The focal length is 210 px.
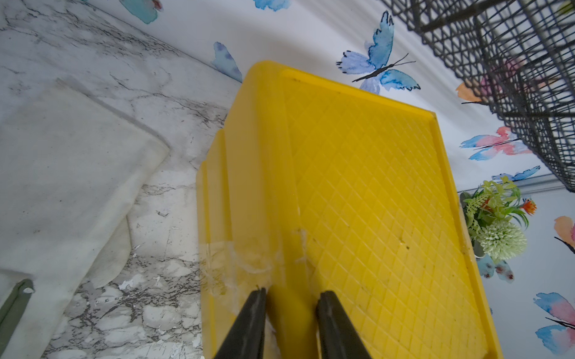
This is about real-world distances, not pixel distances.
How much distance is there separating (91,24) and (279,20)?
0.239m

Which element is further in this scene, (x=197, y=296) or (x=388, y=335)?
(x=197, y=296)

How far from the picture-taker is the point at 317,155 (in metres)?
0.114

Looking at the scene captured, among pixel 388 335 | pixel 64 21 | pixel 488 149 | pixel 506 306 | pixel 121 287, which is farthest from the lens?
pixel 506 306

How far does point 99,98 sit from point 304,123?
28.0cm

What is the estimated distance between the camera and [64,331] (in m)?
0.197

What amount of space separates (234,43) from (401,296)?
34.1cm

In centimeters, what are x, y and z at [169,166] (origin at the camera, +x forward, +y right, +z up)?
(27.4, -15.3, 1.6)

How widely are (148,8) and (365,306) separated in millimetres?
387

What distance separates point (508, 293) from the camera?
0.529 metres

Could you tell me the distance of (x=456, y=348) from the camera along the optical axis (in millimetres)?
136

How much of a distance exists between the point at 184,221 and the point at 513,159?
0.702 m

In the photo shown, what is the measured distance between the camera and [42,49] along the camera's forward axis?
9.39 inches

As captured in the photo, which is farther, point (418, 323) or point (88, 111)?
point (88, 111)

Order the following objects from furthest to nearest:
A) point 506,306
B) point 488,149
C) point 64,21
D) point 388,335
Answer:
point 506,306 > point 488,149 > point 64,21 > point 388,335

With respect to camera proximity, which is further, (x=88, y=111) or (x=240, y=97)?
(x=88, y=111)

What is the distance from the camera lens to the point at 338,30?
0.885 feet

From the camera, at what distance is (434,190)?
168mm

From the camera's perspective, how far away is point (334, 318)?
70 mm

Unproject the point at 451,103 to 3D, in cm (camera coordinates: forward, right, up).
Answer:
(35.7, 28.2, 12.3)

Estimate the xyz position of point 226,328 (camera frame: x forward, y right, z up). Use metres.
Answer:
(0.154, -0.045, -0.103)

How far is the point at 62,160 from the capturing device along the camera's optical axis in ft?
0.723

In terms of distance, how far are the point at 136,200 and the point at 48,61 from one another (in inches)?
6.81
